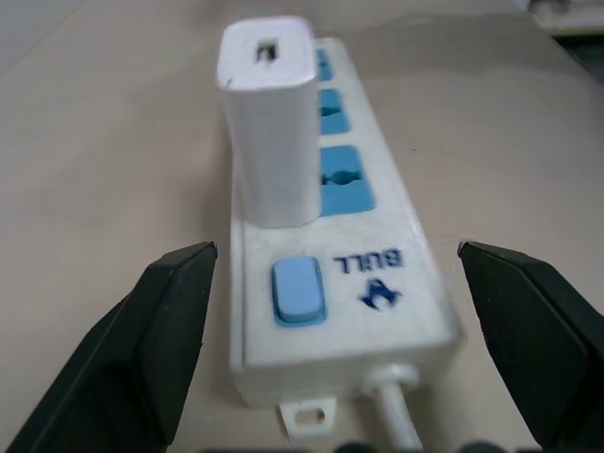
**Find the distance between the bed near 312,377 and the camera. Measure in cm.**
The camera can't see the bed from here.

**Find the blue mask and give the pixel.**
There isn't a blue mask in this view.

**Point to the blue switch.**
295,290

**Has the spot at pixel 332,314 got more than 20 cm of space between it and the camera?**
Nope.

